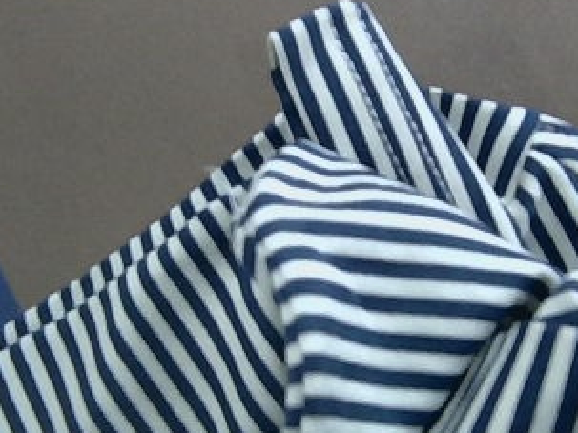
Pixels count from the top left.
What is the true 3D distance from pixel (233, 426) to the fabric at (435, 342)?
5.7 centimetres or so.

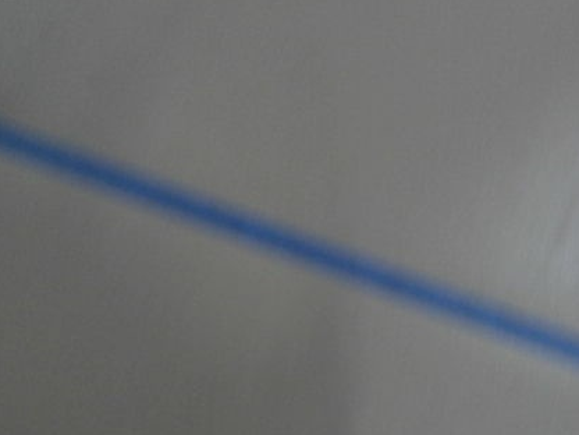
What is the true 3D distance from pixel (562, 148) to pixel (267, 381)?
15.5 centimetres or so.

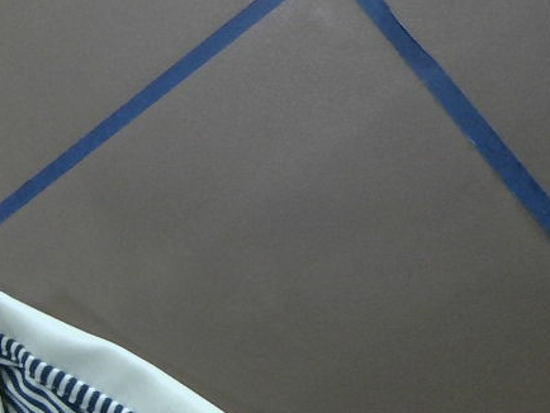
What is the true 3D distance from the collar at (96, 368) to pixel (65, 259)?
6.0 centimetres or so.

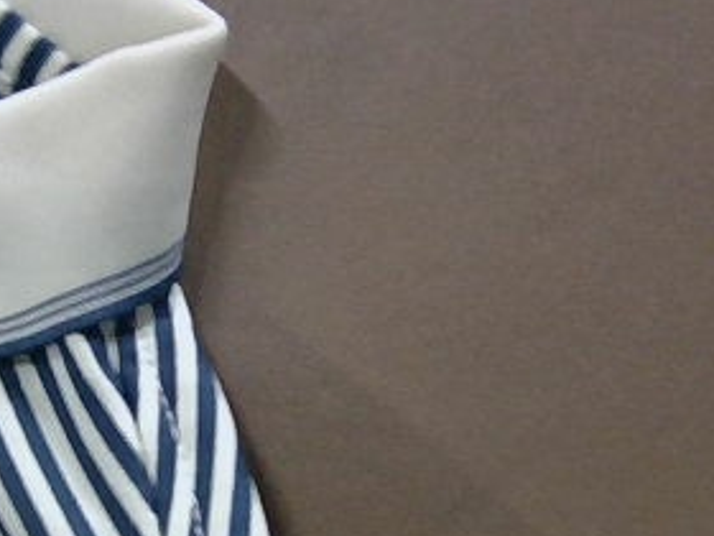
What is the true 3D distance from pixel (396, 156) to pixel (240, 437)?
5.2 centimetres or so.

